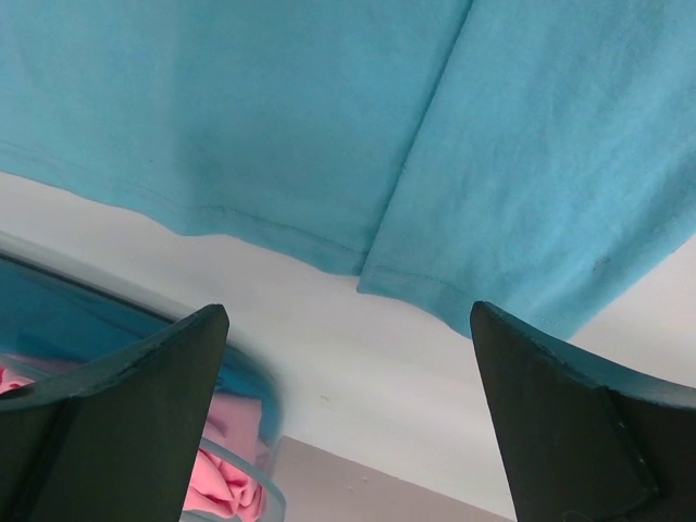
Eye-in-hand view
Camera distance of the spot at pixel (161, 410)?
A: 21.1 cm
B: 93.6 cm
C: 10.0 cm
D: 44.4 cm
C
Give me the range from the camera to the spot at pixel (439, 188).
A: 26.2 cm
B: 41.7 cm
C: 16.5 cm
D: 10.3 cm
C
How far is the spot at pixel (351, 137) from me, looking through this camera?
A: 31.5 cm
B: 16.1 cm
B
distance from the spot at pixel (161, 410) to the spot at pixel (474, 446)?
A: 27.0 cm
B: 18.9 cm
A
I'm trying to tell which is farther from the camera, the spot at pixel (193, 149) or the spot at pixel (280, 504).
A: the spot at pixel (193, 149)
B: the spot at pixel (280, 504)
B
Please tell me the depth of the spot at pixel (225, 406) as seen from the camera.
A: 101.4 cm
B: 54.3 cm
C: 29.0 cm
C
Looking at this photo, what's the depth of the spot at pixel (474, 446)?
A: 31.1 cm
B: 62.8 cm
A
